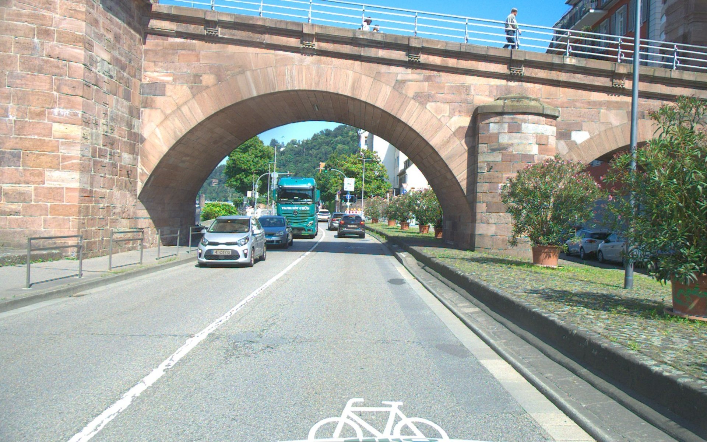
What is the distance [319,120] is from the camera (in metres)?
27.4

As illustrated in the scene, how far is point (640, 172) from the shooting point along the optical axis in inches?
328

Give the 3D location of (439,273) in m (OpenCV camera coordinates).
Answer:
(1.99, 1.34, 14.80)

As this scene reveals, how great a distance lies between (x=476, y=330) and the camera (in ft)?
27.0

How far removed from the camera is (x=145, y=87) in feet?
68.1

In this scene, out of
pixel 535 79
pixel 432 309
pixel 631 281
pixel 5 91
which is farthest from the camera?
pixel 535 79

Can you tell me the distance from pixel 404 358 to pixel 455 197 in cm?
1697

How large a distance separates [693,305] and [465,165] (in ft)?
44.6

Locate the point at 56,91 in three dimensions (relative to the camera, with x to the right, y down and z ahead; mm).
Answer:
(-8187, -3232, 16065)

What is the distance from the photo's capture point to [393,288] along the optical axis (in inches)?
521

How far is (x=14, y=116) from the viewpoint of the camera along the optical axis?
51.4 ft

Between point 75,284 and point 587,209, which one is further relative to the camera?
point 587,209

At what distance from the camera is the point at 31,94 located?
15749mm

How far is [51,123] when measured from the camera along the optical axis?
631 inches

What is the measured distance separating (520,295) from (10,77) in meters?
14.1

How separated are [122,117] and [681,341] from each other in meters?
17.7

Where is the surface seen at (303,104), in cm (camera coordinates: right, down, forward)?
(-219, -423, 2331)

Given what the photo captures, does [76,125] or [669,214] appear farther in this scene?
[76,125]

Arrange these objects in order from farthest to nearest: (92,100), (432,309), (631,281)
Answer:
1. (92,100)
2. (631,281)
3. (432,309)

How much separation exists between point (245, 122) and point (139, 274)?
34.6ft

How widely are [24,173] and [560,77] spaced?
16932 mm

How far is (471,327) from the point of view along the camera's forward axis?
842cm

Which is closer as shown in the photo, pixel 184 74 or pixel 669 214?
pixel 669 214
